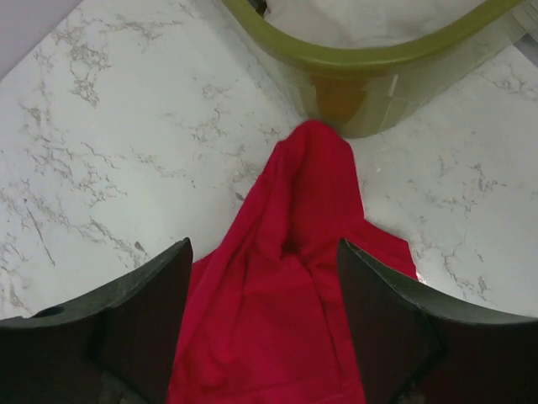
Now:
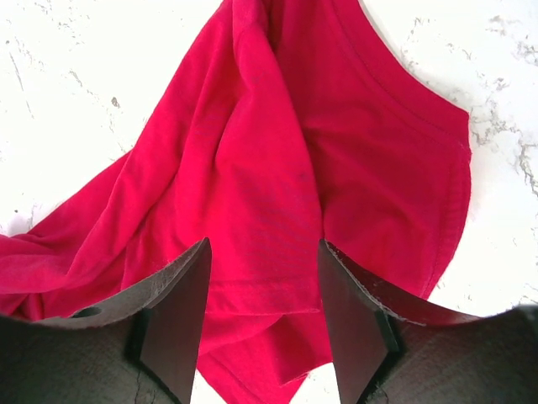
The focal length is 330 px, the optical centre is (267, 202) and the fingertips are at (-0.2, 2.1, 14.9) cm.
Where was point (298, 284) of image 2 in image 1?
[321, 378]
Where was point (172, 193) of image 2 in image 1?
[205, 321]
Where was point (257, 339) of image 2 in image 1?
out of view
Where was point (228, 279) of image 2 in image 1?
[263, 384]
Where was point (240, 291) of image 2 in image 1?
[276, 393]
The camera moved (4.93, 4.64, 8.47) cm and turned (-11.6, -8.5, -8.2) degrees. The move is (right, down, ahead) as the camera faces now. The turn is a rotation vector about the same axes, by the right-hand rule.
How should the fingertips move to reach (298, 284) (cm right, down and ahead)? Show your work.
Same point in image 1: (321, 378)
Lens distortion: small
Corrected for the turn = (321, 378) rotated by (11.6, 8.5, 8.2) degrees = (346, 312)
Disparity in x = 346 - 298 = 48 px
Pixels from centre = 346 - 267 = 79 px
Depth = (focal length · move right - pixels from centre · move ahead) / disparity = (330 · 4.93 - 79 · 8.47) / 48 = (1626.9 - 669.13) / 48 = 957.77 / 48 = 20.0 cm
Right of the camera = (x - centre x) · depth / focal length = (298 - 267) · 20.0 / 330 = 1.9 cm
Down from the camera = (y - centre y) · depth / focal length = (284 - 202) · 20.0 / 330 = 5.0 cm
From the fingertips = (right, down, depth) - fingertips = (1.9, 5.0, 20.0) - (-0.2, 2.1, 14.9) = (2.1, 2.9, 5.1) cm
Between the fingers? no
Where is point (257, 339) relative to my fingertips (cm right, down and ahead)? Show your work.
Same point in image 1: out of view, so can't triangulate
Depth ≈ 23.5 cm
Right of the camera = (x - centre x) · depth / focal length = (257 - 267) · 23.5 / 330 = -0.7 cm
Down from the camera = (y - centre y) · depth / focal length = (339 - 202) · 23.5 / 330 = 9.8 cm
From the fingertips = (right, down, depth) - fingertips = (-0.7, 9.8, 23.5) - (-0.2, 2.1, 14.9) = (-0.5, 7.7, 8.6) cm
Between the fingers? no
